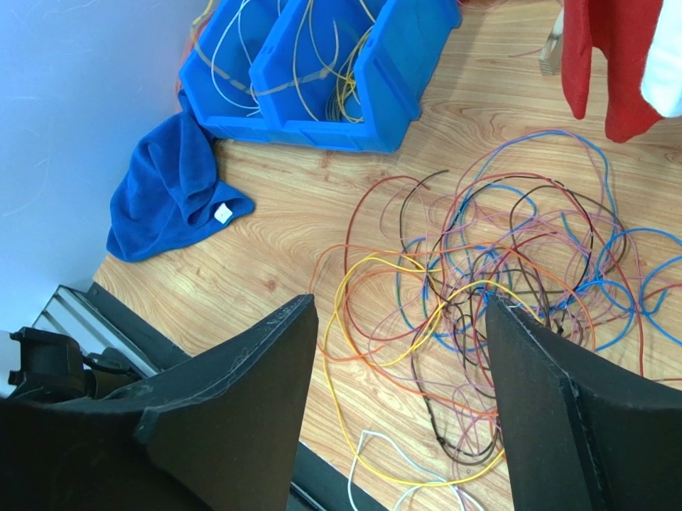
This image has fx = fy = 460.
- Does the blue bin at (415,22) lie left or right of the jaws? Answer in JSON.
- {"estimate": "right"}
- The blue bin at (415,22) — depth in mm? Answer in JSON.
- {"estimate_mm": 483}
